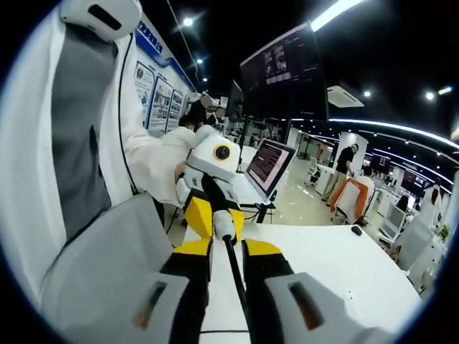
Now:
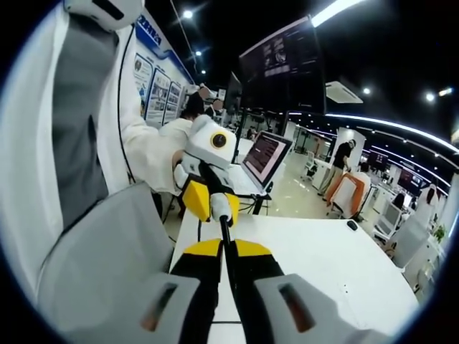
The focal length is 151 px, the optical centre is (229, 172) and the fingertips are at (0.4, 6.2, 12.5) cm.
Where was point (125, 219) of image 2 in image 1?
[129, 230]
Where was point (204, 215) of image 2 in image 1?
[206, 234]
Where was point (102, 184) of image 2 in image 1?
[105, 196]
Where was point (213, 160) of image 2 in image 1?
[216, 173]
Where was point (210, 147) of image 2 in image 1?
[213, 160]
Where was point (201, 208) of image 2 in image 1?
[204, 226]
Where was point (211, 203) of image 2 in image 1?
[213, 221]
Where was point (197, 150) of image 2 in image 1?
[200, 163]
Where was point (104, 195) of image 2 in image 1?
[107, 206]
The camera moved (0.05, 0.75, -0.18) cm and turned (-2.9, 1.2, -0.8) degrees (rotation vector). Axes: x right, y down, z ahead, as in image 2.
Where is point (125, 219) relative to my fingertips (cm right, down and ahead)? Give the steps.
Match in image 1: (129, 230)
Lens distortion: too large to triangulate
Depth ≈ 25.8 cm
Right of the camera ≈ -22.2 cm
Down from the camera ≈ 10.1 cm
Offset = (right, down, depth) - fingertips = (-22.2, 10.1, 25.8) - (0.4, 6.2, 12.5) = (-22.6, 3.9, 13.3) cm
Between the fingers? no
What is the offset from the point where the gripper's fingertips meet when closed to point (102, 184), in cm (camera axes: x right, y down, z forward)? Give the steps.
Match in image 1: (105, 196)
Lens distortion: too large to triangulate
Depth ≈ 21.5 cm
Right of the camera ≈ -24.3 cm
Down from the camera ≈ 2.3 cm
Offset = (right, down, depth) - fingertips = (-24.3, 2.3, 21.5) - (0.4, 6.2, 12.5) = (-24.7, -3.9, 9.0) cm
Between the fingers? no
